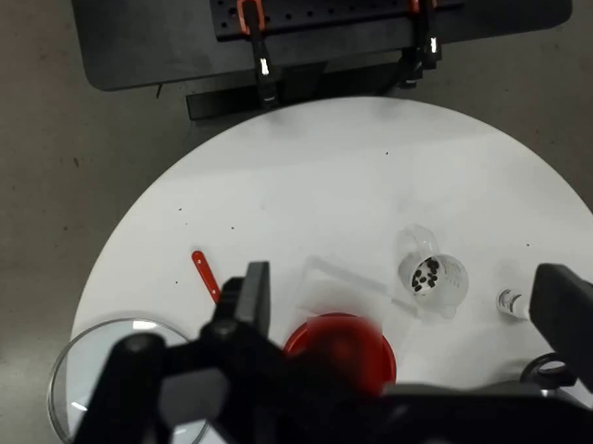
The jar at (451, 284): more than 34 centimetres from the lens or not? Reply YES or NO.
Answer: YES
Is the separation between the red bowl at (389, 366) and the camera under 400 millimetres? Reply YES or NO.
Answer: NO
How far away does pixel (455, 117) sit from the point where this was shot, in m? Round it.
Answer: roughly 0.72 metres
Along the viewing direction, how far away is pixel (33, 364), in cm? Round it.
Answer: roughly 141 centimetres
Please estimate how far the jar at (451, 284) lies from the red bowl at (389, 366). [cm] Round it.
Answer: roughly 16 centimetres
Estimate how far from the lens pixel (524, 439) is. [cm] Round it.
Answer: roughly 8 centimetres
